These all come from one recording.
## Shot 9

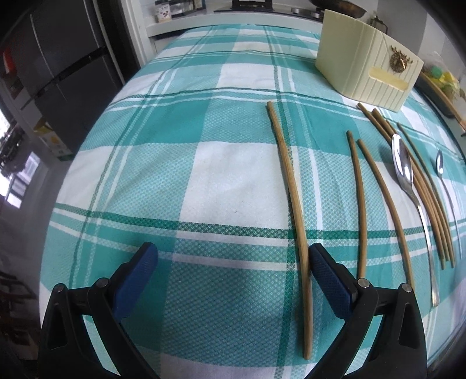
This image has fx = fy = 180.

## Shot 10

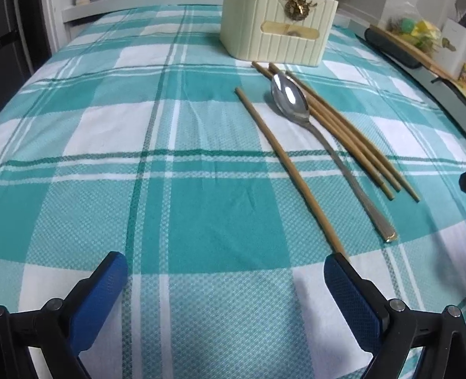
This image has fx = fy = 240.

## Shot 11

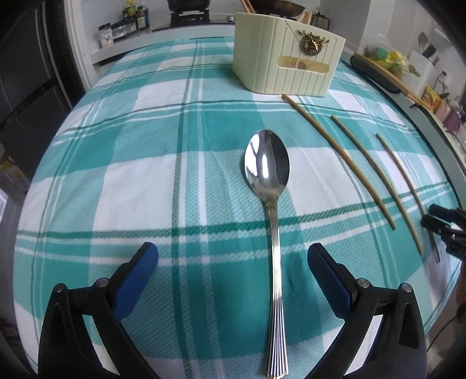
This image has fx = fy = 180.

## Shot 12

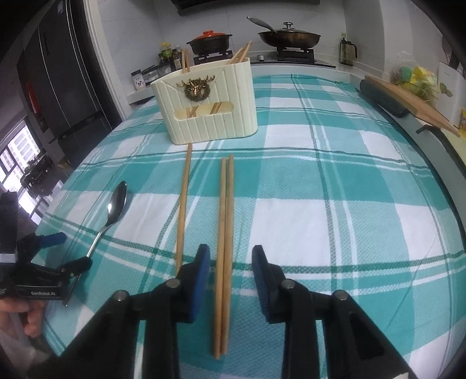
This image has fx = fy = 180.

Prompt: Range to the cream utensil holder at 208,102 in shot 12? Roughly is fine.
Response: 232 mm.

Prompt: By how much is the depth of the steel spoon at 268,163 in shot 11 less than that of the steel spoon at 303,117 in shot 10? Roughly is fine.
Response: 72 mm.

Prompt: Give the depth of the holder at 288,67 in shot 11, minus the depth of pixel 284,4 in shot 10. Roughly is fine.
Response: -39 mm.

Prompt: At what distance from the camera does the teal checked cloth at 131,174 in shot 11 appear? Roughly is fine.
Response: 150 mm.

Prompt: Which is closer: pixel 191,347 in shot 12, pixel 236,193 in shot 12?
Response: Pixel 191,347 in shot 12.

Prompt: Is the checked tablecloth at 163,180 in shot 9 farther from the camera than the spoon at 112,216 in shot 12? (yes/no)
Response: No.

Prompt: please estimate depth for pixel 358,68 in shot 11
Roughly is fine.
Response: 415 mm.

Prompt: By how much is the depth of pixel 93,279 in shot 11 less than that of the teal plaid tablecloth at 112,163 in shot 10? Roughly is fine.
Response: 67 mm.

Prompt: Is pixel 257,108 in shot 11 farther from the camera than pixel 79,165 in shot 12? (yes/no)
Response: No.

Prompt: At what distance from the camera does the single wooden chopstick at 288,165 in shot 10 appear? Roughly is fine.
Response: 180 mm.

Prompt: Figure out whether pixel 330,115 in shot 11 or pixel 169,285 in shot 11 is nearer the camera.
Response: Pixel 169,285 in shot 11.

